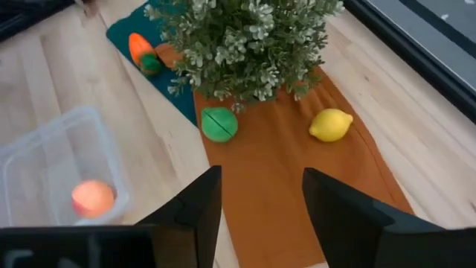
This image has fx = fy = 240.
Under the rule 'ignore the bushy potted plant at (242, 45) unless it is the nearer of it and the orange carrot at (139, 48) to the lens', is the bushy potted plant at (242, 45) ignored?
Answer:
No
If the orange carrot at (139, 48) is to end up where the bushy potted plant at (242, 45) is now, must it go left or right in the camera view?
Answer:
Right
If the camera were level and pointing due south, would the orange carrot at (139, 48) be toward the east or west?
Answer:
East
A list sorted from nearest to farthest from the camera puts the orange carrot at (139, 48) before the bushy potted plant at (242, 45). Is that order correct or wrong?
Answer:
Wrong
